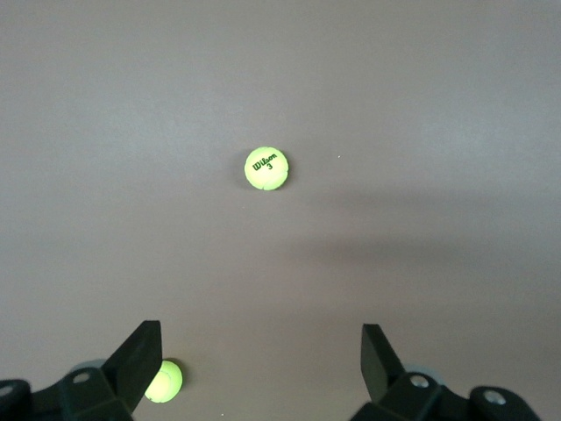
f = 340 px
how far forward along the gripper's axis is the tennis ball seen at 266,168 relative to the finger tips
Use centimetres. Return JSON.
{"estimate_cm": 36.4}

